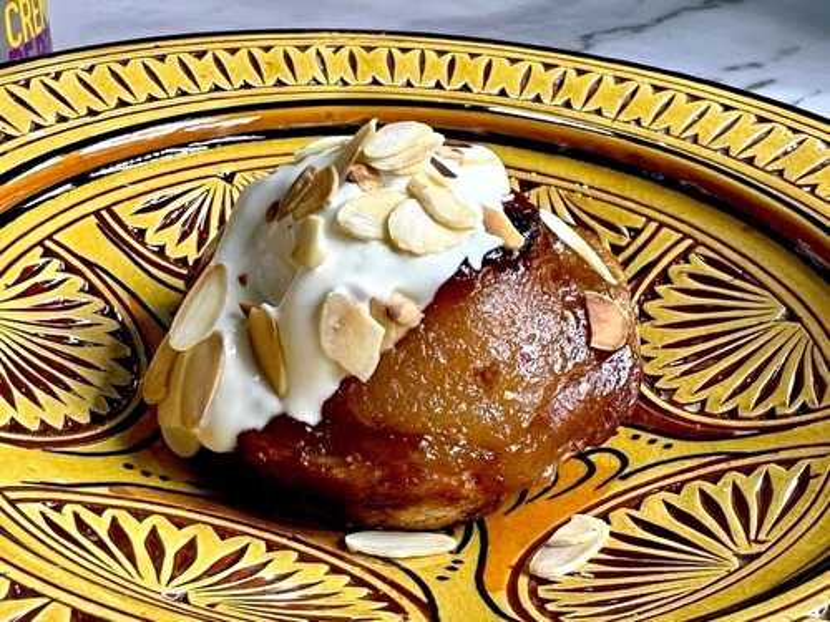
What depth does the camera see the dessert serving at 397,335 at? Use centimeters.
The dessert serving at 397,335 sits about 37.4 cm away.
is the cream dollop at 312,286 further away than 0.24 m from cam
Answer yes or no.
Yes
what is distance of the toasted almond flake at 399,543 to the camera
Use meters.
It's roughly 0.379 m from the lens.
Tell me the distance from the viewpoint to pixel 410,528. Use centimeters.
Estimated at 38.3 cm.
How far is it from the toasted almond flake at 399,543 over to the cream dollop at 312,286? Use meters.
Roughly 0.045 m in a straight line.
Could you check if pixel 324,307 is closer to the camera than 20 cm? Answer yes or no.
No
